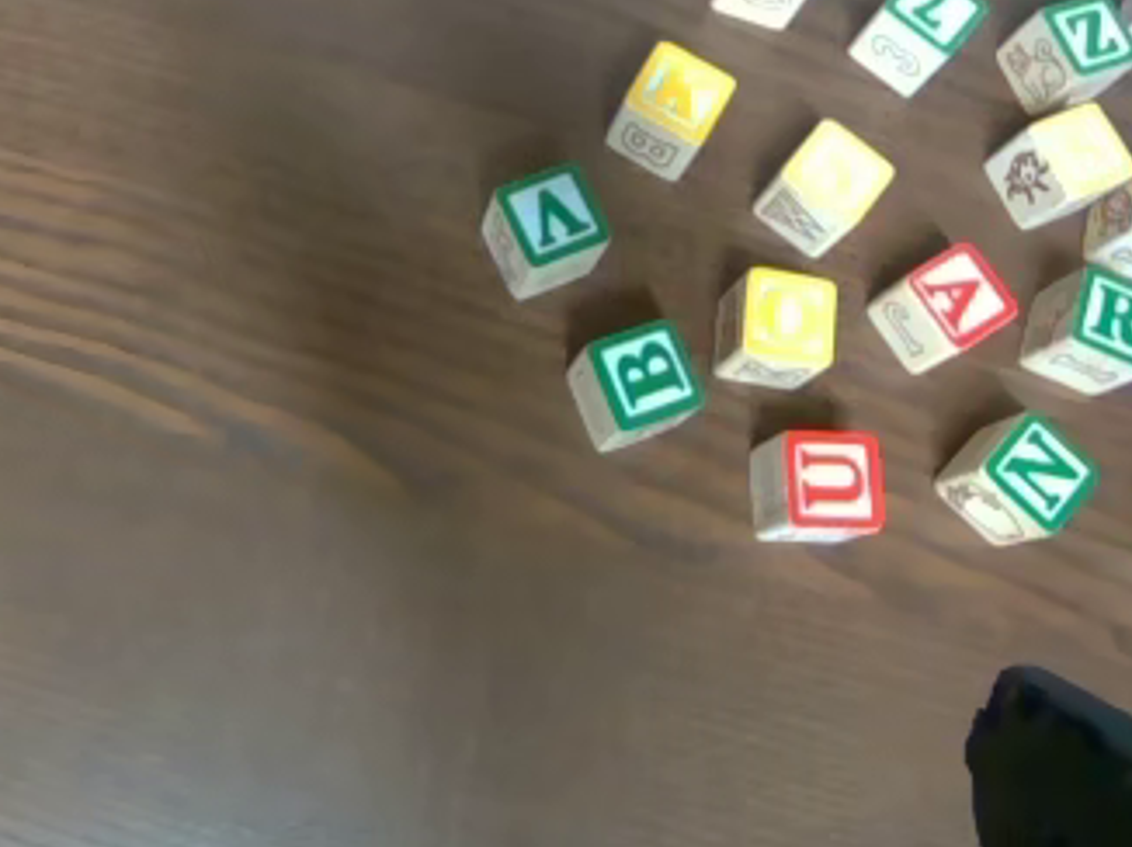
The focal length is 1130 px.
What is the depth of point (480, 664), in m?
0.350
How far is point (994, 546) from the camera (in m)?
0.376
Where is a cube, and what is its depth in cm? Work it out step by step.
Pixel: (824, 189)
Edges: (786, 237), (863, 143)
Span in the image = sqrt((863 - 786)^2 + (237 - 143)^2) = 122 px
Real span: about 4.0 cm
Depth = focal length * real span / span in the image = 1130 * 4.0 / 122 = 37.0 cm
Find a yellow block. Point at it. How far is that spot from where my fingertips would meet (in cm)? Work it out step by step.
Where the fingertips would meet: at (410, 734), depth: about 9.5 cm
Yellow block: at (678, 91), depth: about 38.3 cm
Forward = object depth - fingertip depth = 38.3 - 9.5 = 28.8 cm
Right of the fingertips: about 8.8 cm
Down from the fingertips: about -11.6 cm
Straight-line distance = sqrt(forward^2 + right^2 + down^2) = sqrt(28.8^2 + 8.8^2 + (-11.6)^2) = 32.3 cm
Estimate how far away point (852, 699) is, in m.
0.357
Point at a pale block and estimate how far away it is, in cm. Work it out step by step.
Pixel: (1064, 161)
Edges: (1034, 122), (1083, 206)
Span in the image = sqrt((1083 - 1034)^2 + (206 - 122)^2) = 97 px
Real span: about 3.4 cm
Depth = focal length * real span / span in the image = 1130 * 3.4 / 97 = 39.6 cm
